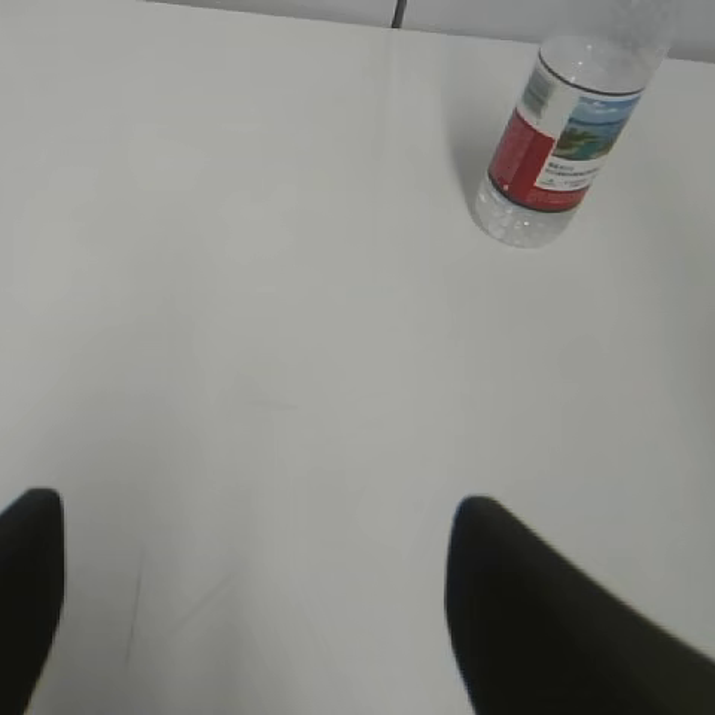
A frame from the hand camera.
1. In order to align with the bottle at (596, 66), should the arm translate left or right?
I'm going with right.
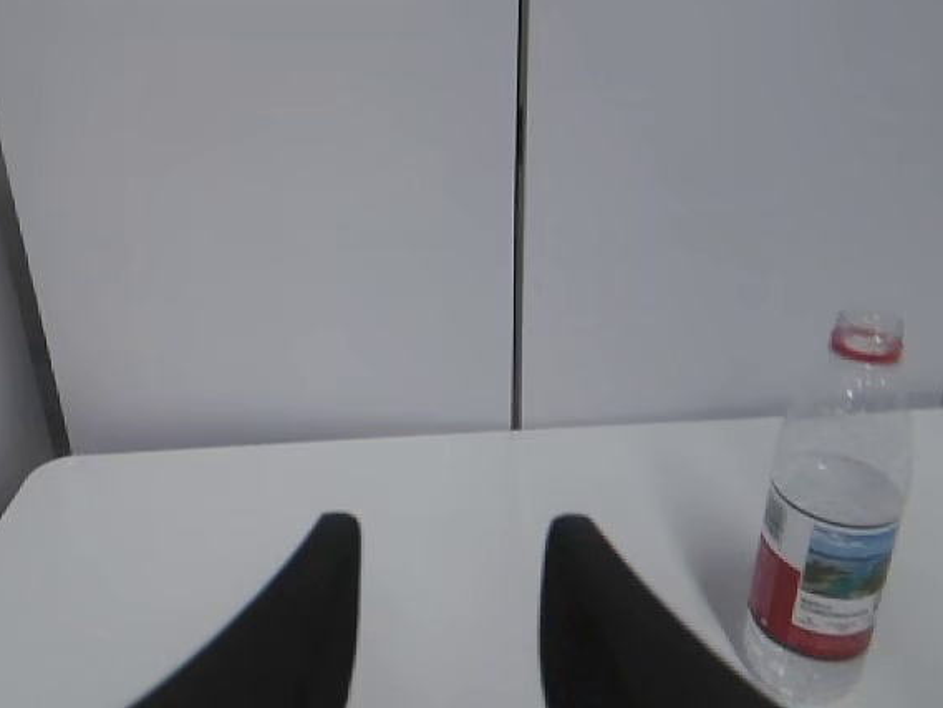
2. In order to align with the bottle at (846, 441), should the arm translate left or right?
I'm going with right.
